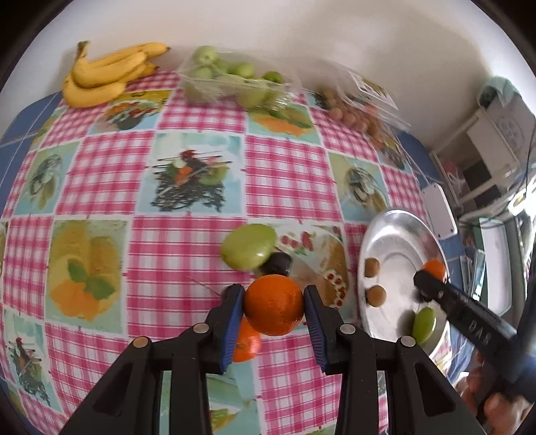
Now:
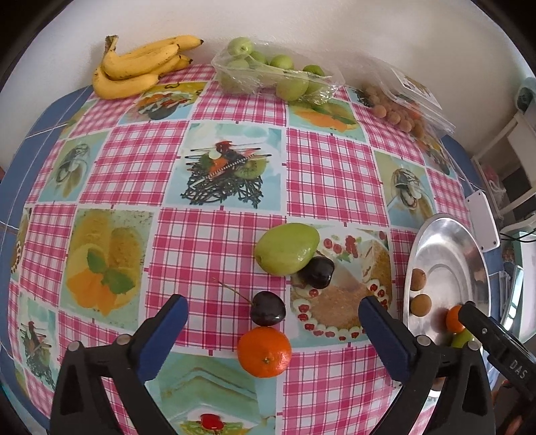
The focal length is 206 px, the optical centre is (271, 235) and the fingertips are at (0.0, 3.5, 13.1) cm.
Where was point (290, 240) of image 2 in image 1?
[250, 239]
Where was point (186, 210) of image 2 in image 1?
[157, 217]
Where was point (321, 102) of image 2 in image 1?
[279, 109]
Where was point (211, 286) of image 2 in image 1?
[184, 285]
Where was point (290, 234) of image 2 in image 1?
[250, 233]
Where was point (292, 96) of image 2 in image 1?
[251, 104]
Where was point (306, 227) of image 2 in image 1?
[264, 227]
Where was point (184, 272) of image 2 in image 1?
[159, 274]
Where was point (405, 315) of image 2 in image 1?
[361, 299]
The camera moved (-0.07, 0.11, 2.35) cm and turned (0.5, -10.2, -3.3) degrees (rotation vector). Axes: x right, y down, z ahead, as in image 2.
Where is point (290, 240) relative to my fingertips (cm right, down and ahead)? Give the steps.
Match in image 1: (250, 239)
Lens distortion: small
Without the rotation = (250, 239) rotated by (-0.5, 10.2, 3.3) degrees = (287, 241)
Shift in x = 287 - 290 = -3 px, too small to triangulate
Depth ≈ 15.5 cm
Right of the camera = (x - centre x) × depth / focal length = (290 - 271) × 15.5 / 206 = 1.4 cm
Down from the camera = (y - centre y) × depth / focal length = (240 - 235) × 15.5 / 206 = 0.4 cm
From the fingertips = (right, down, depth) - fingertips = (1.4, 0.4, 15.5) - (0.0, 3.5, 13.1) = (1.4, -3.1, 2.4) cm
Is that point where the fingertips would close? no
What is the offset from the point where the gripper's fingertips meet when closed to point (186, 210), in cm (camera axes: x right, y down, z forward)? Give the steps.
Match in image 1: (157, 217)
Lens distortion: too large to triangulate
Depth ≈ 18.4 cm
Right of the camera ≈ -8.1 cm
Down from the camera ≈ -2.4 cm
From the fingertips = (right, down, depth) - fingertips = (-8.1, -2.4, 18.4) - (0.0, 3.5, 13.1) = (-8.1, -5.9, 5.3) cm
Is that point where the fingertips would close? no
